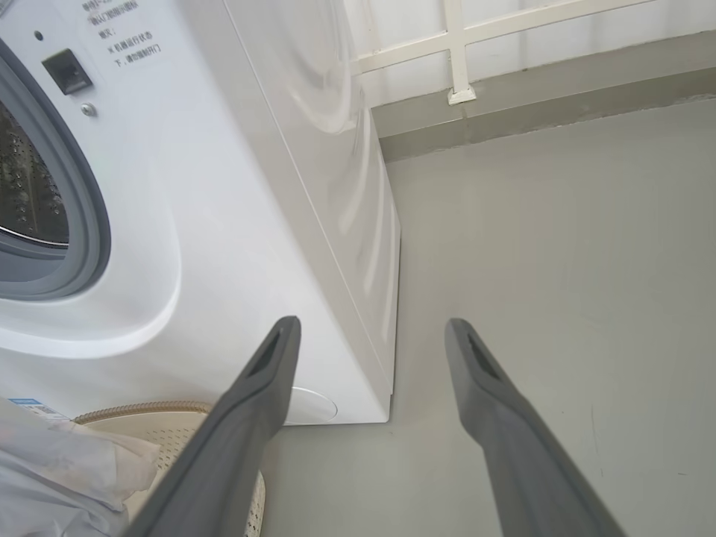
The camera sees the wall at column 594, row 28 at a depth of 36.5 inches.
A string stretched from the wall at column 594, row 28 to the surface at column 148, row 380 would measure 49.2 inches.
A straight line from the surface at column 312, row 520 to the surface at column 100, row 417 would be 11.2 inches long.
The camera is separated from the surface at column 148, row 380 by 16.7 inches.
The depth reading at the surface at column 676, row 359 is 16.1 inches.
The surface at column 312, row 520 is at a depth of 15.9 inches.
